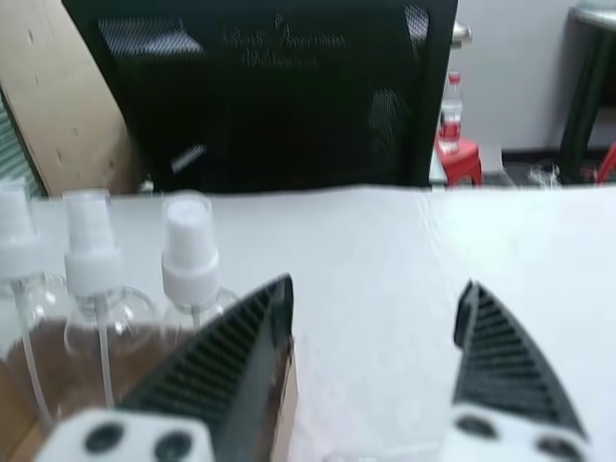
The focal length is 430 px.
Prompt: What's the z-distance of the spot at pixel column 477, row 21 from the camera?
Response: Relative to the camera, the spot at pixel column 477, row 21 sits at a depth of 181.0 cm.

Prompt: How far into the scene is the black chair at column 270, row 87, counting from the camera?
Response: The depth of the black chair at column 270, row 87 is 54.0 cm.

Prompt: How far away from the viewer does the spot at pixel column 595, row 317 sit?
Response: The depth at the spot at pixel column 595, row 317 is 32.0 cm.

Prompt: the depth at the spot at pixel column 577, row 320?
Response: The spot at pixel column 577, row 320 sits 31.8 cm from the camera.

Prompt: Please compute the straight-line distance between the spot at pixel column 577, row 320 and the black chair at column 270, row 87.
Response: The distance separating the spot at pixel column 577, row 320 and the black chair at column 270, row 87 is roughly 41.3 cm.

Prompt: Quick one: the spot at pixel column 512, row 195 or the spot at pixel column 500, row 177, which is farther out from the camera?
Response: When the spot at pixel column 500, row 177 and the spot at pixel column 512, row 195 are compared by camera distance, the farther is the spot at pixel column 500, row 177.

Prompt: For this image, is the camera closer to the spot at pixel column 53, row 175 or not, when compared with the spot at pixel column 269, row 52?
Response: no

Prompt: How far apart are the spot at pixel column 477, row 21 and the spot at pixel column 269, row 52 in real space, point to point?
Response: The spot at pixel column 477, row 21 and the spot at pixel column 269, row 52 are 163.3 cm apart.

